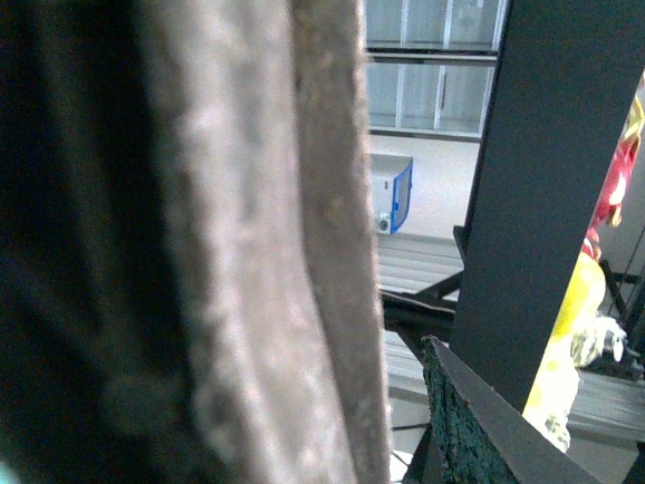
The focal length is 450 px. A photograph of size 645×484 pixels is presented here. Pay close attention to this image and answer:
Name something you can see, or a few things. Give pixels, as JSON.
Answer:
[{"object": "handle", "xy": [249, 248]}]

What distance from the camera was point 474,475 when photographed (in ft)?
0.242

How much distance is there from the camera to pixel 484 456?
7.0cm

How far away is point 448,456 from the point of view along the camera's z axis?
0.275 feet

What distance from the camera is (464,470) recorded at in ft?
0.252

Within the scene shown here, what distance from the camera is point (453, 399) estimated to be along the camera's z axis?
0.081m
